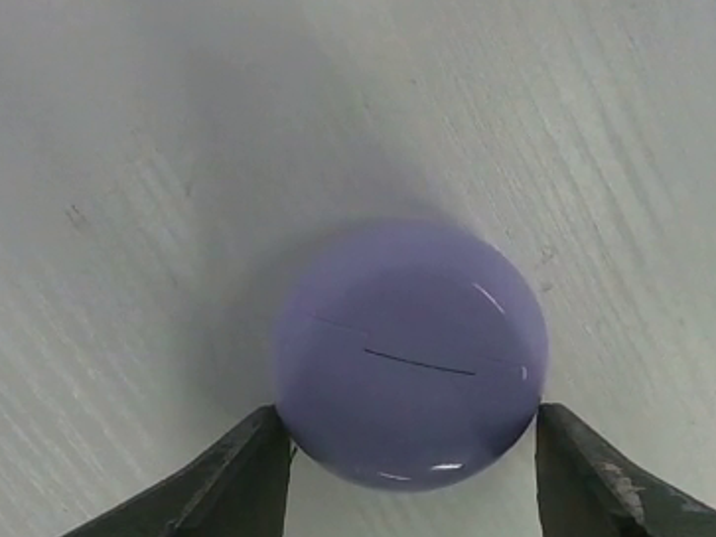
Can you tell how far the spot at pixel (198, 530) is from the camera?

88 mm.

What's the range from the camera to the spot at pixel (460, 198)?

138 mm.

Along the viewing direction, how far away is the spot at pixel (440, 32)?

130 mm.

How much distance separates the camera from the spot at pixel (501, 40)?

131 mm.

